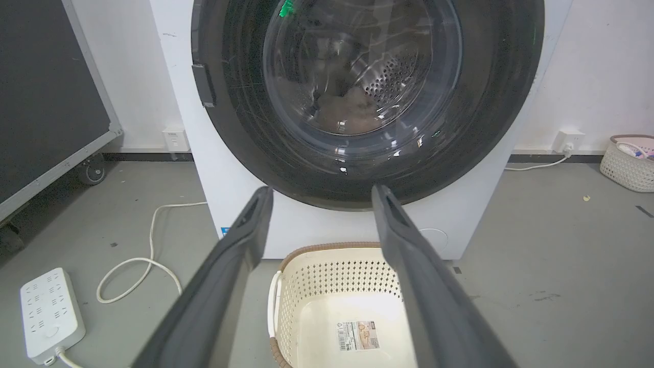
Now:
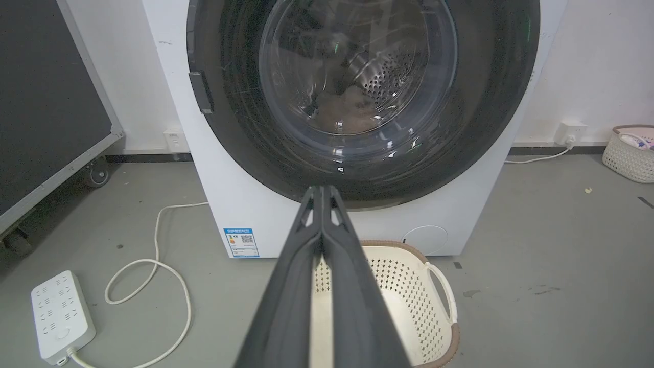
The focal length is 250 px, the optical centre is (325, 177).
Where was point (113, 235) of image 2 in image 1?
[107, 233]
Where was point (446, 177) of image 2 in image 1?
[448, 178]
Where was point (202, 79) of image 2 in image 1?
[205, 72]
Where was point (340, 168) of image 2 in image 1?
[342, 168]
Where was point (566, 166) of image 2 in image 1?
[564, 174]
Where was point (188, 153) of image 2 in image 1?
[187, 152]
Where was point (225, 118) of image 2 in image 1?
[226, 113]
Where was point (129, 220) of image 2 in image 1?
[124, 218]
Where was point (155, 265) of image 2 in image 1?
[149, 264]
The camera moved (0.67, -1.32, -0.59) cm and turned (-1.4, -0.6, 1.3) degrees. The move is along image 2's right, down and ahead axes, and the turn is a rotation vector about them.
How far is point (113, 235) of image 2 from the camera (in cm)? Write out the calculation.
Match in image 1: (107, 233)
Lens distortion: small
With the camera's turn undone = (107, 233) rotated by (1.4, 0.6, -1.3) degrees = (114, 231)
Shift in y = 231 - 235 = -4 px, too small to triangulate
Depth by eye ≈ 78.1 cm
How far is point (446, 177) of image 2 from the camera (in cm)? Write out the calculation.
Match in image 1: (448, 178)
Lens distortion: small
With the camera's turn undone = (448, 178) rotated by (1.4, 0.6, -1.3) degrees = (451, 169)
Shift in y = 169 - 177 = -8 px, too small to triangulate
Depth by eye ≈ 44.1 cm
